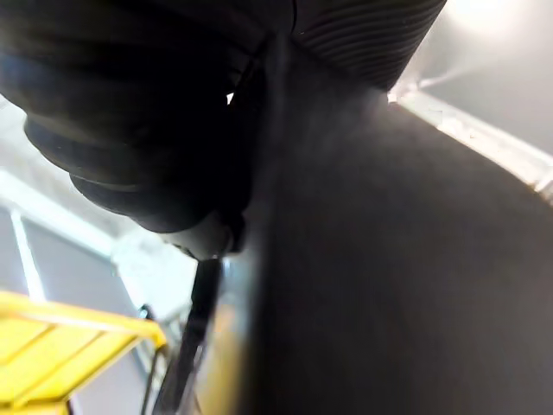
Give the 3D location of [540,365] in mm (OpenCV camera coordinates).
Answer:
(71, 38, 66)

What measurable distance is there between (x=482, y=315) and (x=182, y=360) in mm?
76

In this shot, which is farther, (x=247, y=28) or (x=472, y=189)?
(x=472, y=189)

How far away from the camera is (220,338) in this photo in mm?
63

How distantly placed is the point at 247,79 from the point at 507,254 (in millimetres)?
87

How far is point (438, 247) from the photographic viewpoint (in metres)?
0.068

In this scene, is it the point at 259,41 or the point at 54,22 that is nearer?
the point at 54,22

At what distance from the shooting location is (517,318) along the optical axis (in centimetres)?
6.6

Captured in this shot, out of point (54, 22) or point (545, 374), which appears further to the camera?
point (545, 374)

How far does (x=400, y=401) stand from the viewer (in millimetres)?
49

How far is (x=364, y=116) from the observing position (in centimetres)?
8.6

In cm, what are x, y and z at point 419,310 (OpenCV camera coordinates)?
(3.4, 2.1, 5.8)

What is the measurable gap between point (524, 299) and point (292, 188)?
0.069 m

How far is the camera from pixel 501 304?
0.217 feet

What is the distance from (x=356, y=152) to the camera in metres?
0.078

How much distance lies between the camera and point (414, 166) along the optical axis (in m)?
0.080

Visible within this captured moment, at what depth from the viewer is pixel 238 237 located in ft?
0.240

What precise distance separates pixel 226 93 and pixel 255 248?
3.9 cm

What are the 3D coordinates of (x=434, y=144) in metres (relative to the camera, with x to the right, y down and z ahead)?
(0.055, -0.024, 0.087)

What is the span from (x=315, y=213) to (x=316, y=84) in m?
0.044

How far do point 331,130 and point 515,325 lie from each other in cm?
7.1
